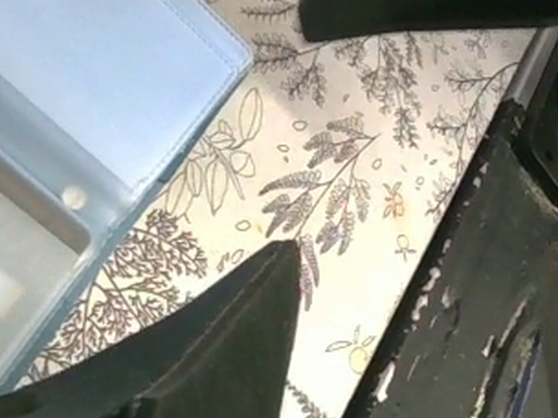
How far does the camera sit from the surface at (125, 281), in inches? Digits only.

8.6

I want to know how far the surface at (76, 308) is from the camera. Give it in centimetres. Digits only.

20.7

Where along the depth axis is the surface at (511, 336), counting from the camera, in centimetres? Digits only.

31.1

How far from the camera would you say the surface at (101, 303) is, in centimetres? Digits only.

21.1

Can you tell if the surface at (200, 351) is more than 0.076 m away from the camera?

Yes.

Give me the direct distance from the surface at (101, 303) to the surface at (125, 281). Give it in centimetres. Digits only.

0.9

